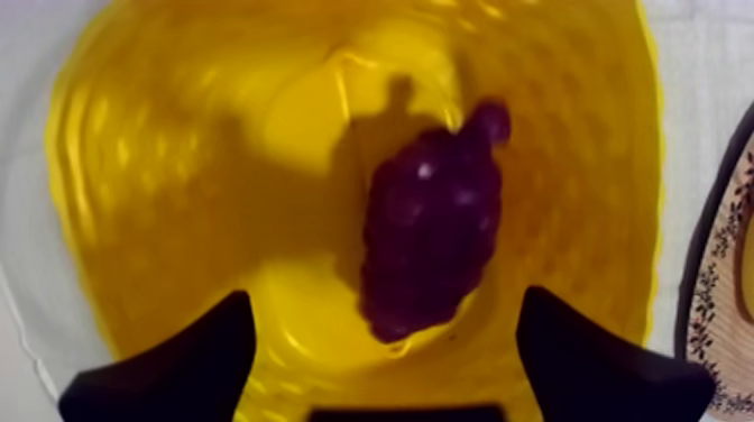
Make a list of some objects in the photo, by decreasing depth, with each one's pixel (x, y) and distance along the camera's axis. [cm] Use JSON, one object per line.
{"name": "floral patterned plate", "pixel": [715, 330], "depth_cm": 23.9}
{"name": "yellow plastic basket", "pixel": [200, 152], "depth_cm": 19.4}

